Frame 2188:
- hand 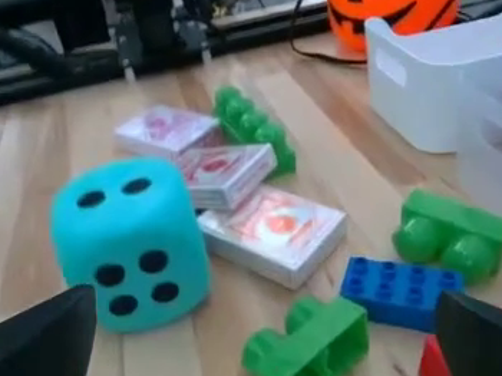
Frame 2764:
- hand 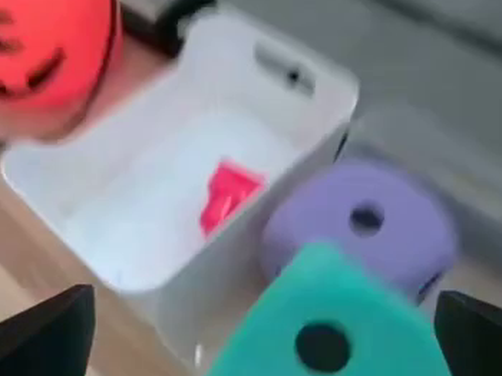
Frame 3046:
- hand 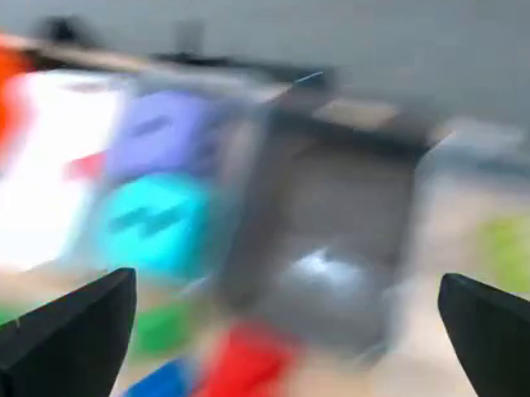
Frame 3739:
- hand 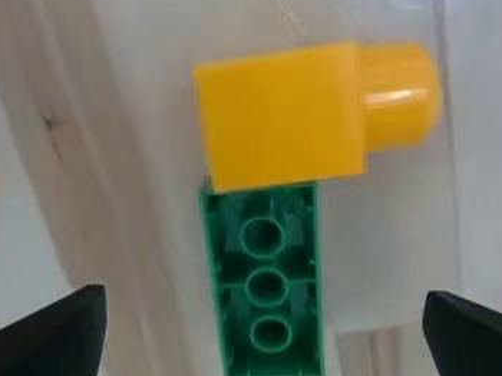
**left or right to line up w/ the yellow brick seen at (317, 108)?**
right

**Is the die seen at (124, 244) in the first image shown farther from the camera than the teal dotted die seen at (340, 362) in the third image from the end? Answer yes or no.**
yes

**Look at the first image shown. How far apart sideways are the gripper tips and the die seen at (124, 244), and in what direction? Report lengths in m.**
left: 0.065 metres

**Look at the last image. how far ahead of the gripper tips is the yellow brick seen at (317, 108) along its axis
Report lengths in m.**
about 0.016 metres

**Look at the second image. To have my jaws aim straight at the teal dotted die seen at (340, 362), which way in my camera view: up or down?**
down

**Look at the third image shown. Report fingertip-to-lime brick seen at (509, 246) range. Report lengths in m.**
about 0.300 metres

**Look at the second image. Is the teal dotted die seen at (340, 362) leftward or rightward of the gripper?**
right

